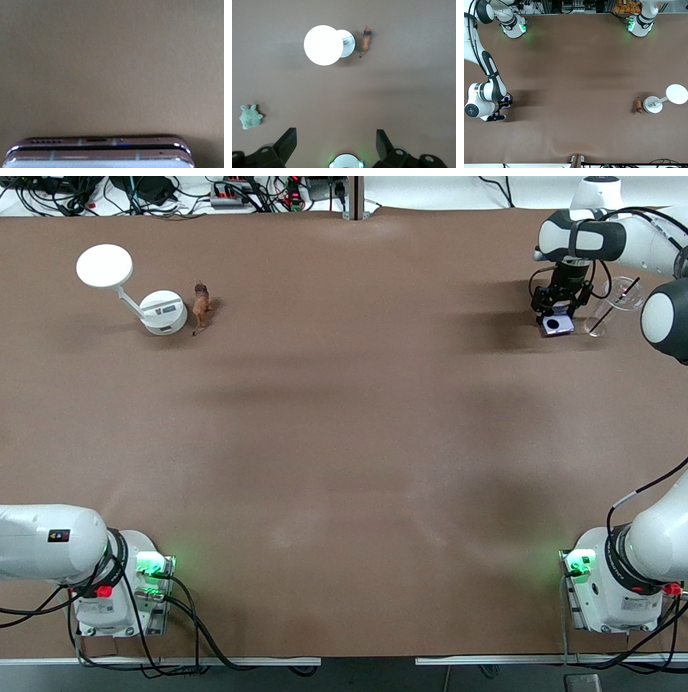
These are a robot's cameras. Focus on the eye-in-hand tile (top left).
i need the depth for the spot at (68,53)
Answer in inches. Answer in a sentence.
The range from the camera to the spot at (68,53) is 5 inches.

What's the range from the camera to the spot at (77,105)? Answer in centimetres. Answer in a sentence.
Relative to the camera, the spot at (77,105) sits at a depth of 13 centimetres.

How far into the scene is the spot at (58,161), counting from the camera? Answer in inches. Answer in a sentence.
The spot at (58,161) appears at a camera distance of 5 inches.

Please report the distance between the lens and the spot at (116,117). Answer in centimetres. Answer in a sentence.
The spot at (116,117) has a depth from the camera of 13 centimetres.

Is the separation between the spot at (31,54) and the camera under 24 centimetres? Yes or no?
Yes

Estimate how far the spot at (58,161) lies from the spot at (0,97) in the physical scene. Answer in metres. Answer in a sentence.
The segment joining the spot at (0,97) and the spot at (58,161) has a length of 0.03 metres.

